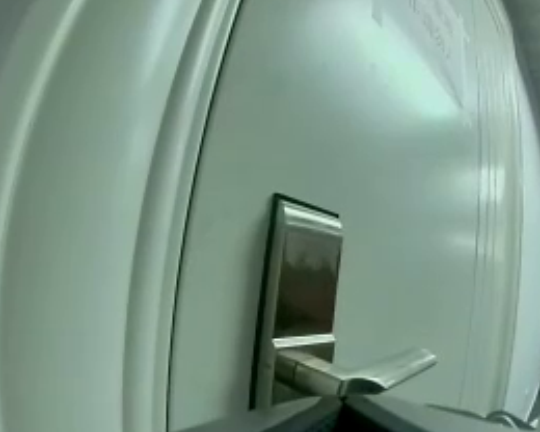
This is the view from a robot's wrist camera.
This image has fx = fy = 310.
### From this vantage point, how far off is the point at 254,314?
20.5 centimetres

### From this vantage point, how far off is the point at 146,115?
15.5 centimetres

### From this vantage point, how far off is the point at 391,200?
31.7 centimetres

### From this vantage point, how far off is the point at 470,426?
6.3 centimetres

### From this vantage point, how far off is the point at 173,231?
17.0 centimetres

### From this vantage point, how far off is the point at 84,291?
13.2 centimetres

